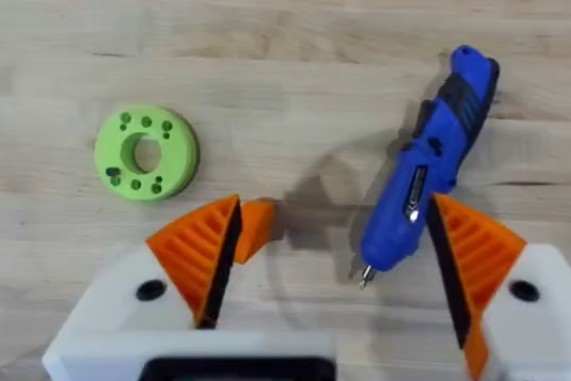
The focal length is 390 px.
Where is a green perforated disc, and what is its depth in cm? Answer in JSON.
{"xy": [137, 122], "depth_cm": 34.9}
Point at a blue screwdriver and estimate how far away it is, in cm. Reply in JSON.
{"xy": [453, 115], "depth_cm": 32.2}
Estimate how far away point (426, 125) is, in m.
0.33
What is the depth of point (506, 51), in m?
0.35
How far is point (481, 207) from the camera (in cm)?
35.9
